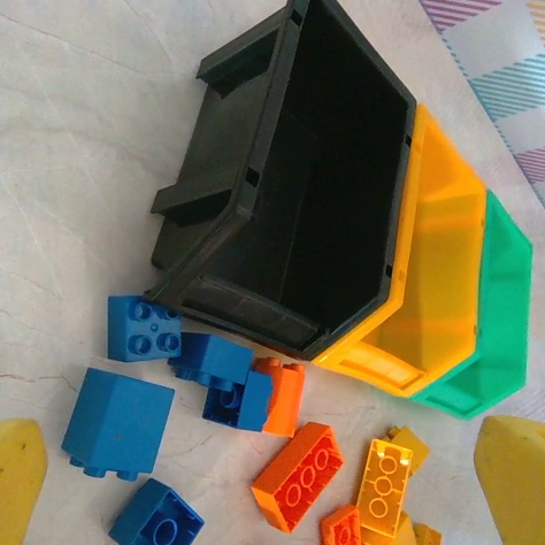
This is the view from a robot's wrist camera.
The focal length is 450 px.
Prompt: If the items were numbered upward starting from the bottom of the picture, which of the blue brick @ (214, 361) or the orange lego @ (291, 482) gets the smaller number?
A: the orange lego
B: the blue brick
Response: A

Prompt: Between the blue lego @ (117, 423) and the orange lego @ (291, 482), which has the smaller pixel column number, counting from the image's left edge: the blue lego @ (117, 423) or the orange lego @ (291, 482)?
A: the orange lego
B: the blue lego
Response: B

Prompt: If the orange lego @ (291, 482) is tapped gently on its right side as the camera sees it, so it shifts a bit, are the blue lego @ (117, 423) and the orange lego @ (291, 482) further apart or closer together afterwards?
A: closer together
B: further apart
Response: A

